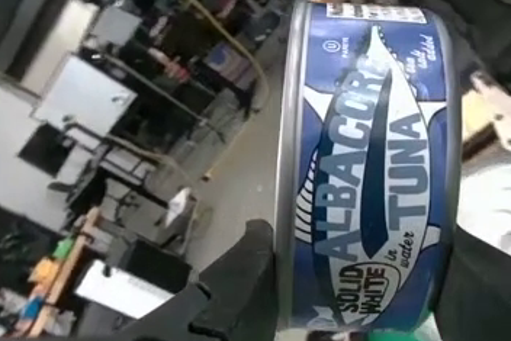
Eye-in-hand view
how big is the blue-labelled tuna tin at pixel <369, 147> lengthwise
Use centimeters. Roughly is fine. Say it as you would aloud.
seven centimetres
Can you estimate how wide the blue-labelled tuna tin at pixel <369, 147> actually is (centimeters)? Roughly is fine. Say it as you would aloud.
three centimetres
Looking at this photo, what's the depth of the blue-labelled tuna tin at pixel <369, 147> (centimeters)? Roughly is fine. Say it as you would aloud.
nine centimetres
